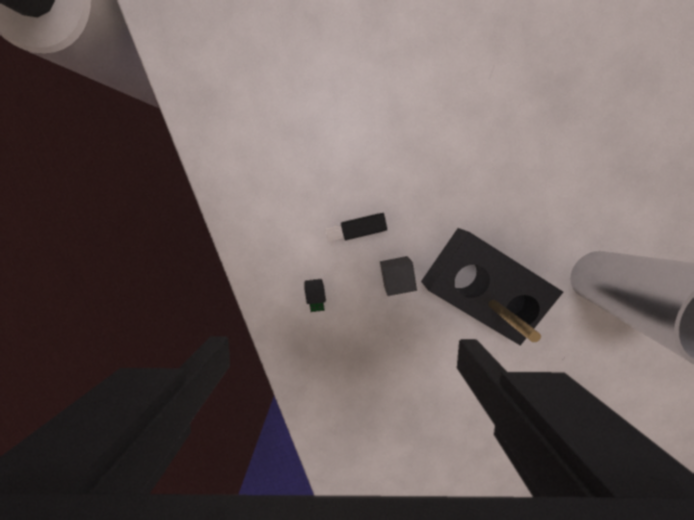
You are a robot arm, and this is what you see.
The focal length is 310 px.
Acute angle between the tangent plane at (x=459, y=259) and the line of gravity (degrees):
90 deg
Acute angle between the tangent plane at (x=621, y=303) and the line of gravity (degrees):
6 deg
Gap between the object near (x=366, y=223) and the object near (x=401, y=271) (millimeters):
28 millimeters
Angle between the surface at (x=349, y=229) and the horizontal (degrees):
1 deg
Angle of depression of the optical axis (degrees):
77 deg
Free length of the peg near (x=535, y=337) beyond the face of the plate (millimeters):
64 millimeters
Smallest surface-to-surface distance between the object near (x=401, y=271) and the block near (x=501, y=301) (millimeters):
9 millimeters
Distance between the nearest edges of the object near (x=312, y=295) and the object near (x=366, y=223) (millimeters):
39 millimeters
